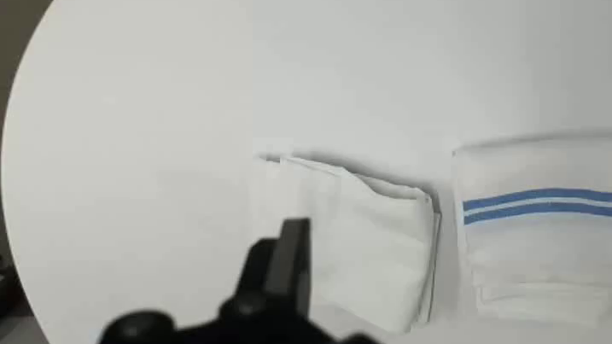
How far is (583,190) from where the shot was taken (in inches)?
20.19

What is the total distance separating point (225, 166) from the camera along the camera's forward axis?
2.157 feet

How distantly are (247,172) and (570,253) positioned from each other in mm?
324

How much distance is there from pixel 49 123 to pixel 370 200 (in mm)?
374

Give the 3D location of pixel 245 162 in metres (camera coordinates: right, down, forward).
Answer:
(-0.061, -0.010, 0.646)

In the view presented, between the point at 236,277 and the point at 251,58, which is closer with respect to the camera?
the point at 251,58

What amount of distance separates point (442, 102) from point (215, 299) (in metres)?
0.368

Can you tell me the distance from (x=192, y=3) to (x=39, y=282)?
1.482ft

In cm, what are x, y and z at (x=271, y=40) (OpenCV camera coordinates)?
(-3.1, -12.0, 57.7)

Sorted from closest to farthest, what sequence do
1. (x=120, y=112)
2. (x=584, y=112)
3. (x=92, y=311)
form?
(x=584, y=112) → (x=120, y=112) → (x=92, y=311)

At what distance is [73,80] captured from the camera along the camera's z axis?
0.674m

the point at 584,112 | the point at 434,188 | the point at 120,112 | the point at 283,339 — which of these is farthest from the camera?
the point at 120,112

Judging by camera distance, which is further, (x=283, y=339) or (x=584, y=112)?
(x=584, y=112)

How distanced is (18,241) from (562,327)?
25.59 inches

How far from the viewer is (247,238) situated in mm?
691

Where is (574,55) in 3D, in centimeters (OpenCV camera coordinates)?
(21.9, -9.5, 49.3)

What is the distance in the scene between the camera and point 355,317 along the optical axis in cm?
68.4

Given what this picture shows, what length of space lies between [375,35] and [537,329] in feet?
1.102

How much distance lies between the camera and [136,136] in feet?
2.222

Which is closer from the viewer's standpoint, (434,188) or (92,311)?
(434,188)

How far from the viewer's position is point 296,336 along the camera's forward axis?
0.355 feet

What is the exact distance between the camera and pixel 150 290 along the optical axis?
77.5 centimetres

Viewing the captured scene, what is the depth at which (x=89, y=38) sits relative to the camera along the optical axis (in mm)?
644
